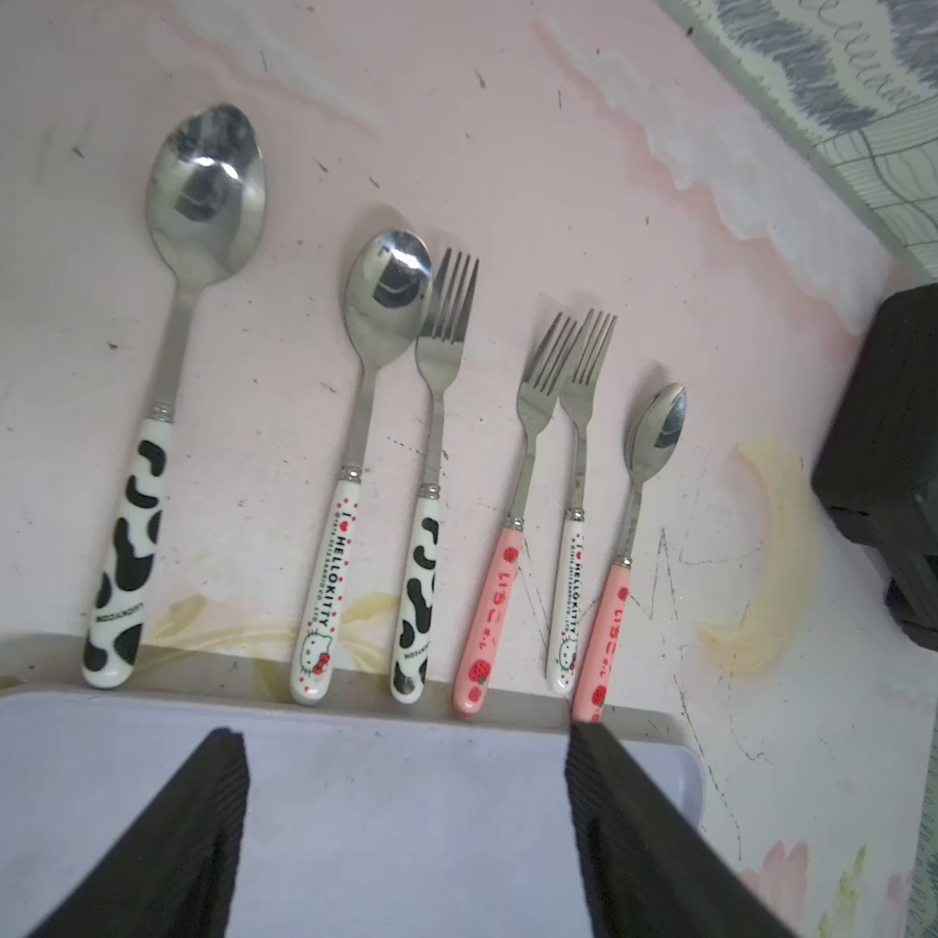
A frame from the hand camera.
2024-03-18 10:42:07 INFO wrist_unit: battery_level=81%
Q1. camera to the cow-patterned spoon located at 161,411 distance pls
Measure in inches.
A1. 7.2 inches

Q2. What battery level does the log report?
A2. 81%

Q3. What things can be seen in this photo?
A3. Spoons and forks with decorated handles, a pale tray-like object, a black object and the dark gripper fingers are in view on a painted surface.

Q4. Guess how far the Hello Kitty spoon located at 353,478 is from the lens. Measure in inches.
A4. 8.4 inches

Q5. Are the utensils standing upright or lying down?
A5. Lying down

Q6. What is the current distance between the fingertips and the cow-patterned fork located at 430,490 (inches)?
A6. 5.6 inches

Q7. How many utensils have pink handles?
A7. Two

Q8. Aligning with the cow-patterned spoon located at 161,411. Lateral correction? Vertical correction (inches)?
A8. 3.4 inches left / 0.7 inches up

